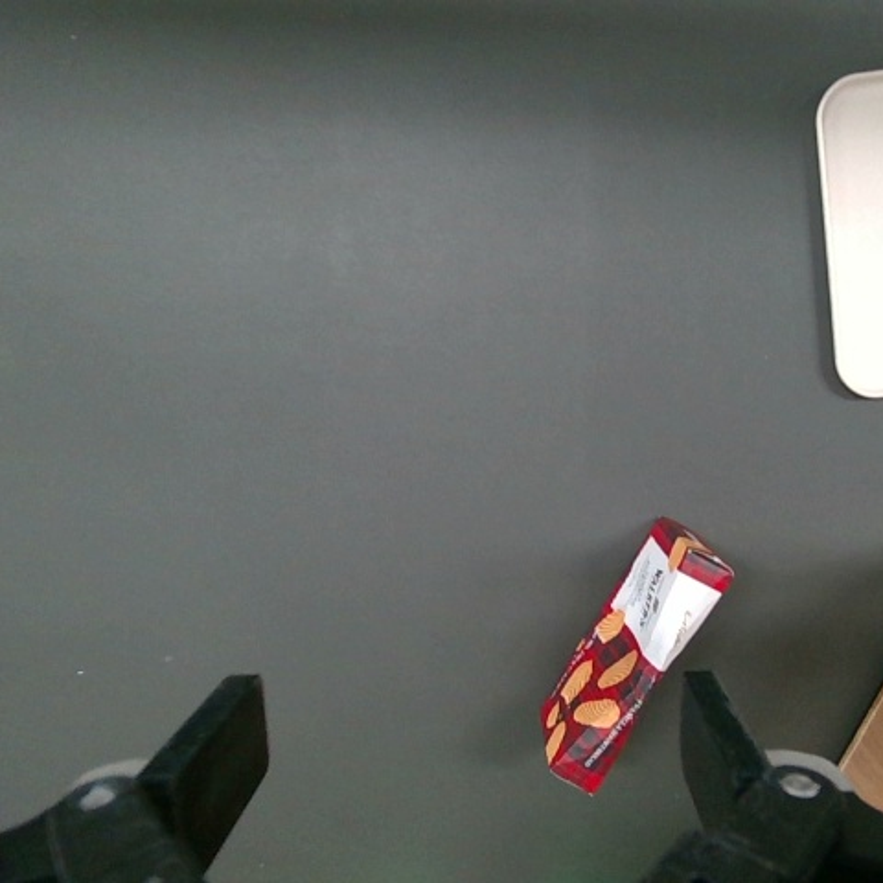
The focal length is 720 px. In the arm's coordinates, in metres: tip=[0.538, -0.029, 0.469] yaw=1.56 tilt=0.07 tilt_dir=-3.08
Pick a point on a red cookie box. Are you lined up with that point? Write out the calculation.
Red cookie box: pixel (635, 653)
Going straight down, the gripper lands at: (506, 458)
Gap right in the image ≈ 0.102 m
Gap up in the image ≈ -0.147 m
Image right, in the arm's axes = (cos(yaw), sin(yaw)) = (cos(1.56), sin(1.56)) = (0.011, 1.000)
Image up, in the arm's axes = (-sin(yaw), cos(yaw)) = (-1.000, 0.011)
Move = gap right · image right + gap up · image up = 0.102 · (0.011, 1.000) + (-0.147) · (-1.000, 0.011) = (0.148, 0.100) m
Target = tip + move = (0.538, -0.029) + (0.148, 0.100) = (0.686, 0.071) m
Length of the move = √(0.148² + 0.100²) = 0.179 m
Lined up (within 0.02 m)? 0.179 ≥ 0.02, so no
